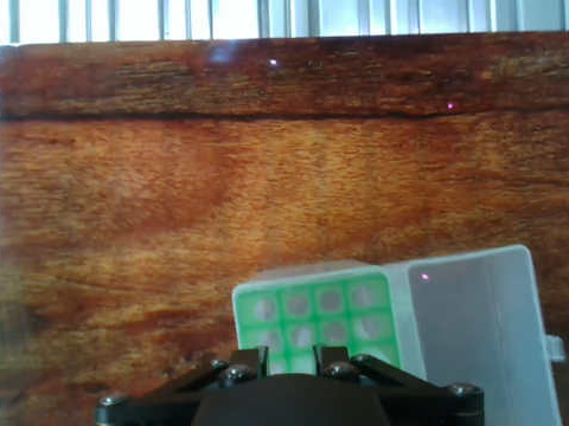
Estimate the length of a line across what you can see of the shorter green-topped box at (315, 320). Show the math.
Real span ≈ 8.3 cm
Edge pixels: (237, 330), (391, 311)
Span in pixels = sqrt((391 - 237)^2 + (330 - 311)^2) = 155 px
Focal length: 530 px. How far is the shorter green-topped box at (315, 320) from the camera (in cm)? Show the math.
Depth = focal length * real span / span in pixels = 530 * 8.3 / 155 = 28.4 cm
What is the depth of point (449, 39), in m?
0.43
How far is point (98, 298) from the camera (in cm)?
42.0
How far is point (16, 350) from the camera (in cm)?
41.9
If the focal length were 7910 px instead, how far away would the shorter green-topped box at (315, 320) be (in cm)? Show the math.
Depth = focal length * real span / span in pixels = 7910 * 8.3 / 155 = 423.6 cm
